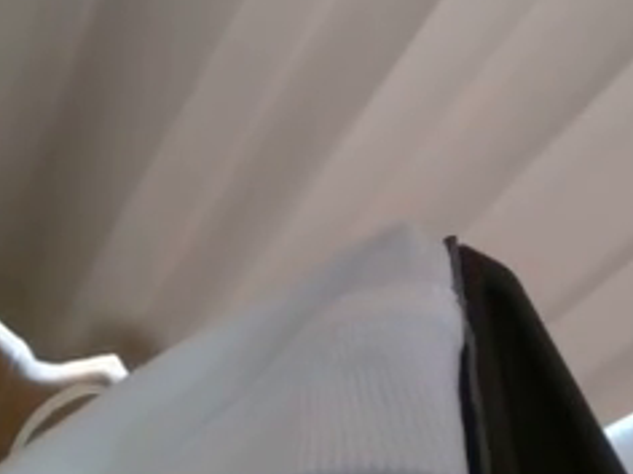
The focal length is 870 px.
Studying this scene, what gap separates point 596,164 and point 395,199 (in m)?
0.226

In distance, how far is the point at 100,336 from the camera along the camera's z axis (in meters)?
1.365

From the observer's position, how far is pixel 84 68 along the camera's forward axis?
0.986 m

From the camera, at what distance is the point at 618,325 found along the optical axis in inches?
43.95

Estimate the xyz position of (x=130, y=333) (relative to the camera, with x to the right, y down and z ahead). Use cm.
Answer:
(-28.9, 15.3, 136.8)

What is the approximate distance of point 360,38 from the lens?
84.4cm

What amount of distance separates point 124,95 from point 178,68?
0.301ft

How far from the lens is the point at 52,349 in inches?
54.05

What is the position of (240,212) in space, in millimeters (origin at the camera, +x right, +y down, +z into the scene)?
(-91, -27, 1073)

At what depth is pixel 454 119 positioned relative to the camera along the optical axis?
0.892 meters

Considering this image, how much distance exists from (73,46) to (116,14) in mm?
86

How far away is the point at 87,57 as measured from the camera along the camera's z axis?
971 mm

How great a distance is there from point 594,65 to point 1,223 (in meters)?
0.802

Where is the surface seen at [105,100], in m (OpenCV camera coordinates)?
(-0.230, -0.148, 0.985)

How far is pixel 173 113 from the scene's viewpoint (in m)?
0.949

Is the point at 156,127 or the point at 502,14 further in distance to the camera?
the point at 156,127

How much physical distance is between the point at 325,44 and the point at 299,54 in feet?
0.111

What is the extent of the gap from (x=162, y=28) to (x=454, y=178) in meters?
0.341

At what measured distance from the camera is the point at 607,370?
3.961ft
